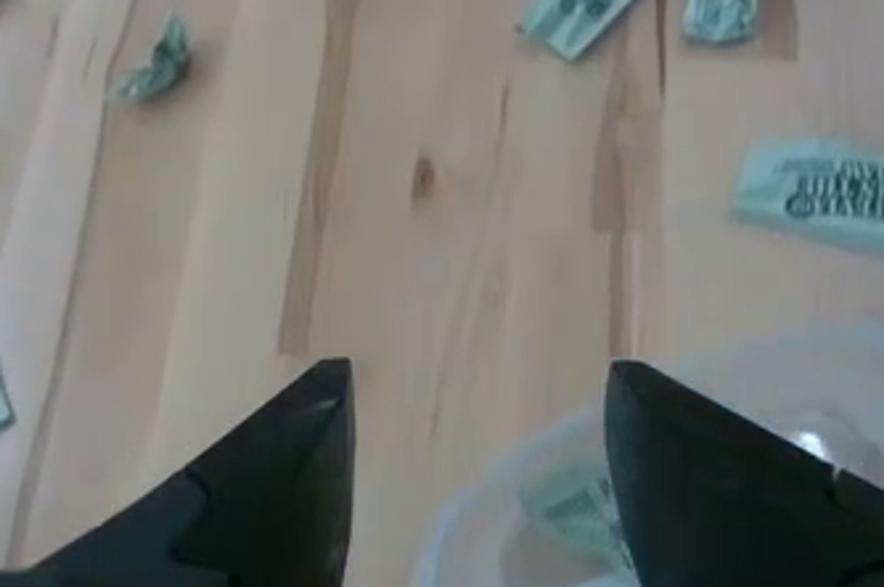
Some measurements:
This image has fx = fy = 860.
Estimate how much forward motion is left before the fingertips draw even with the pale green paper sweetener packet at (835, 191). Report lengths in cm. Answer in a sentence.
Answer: The remaining forward travel before the fingers are even with the pale green paper sweetener packet at (835, 191) is 15.8 centimetres.
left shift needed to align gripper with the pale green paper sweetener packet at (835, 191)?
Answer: No
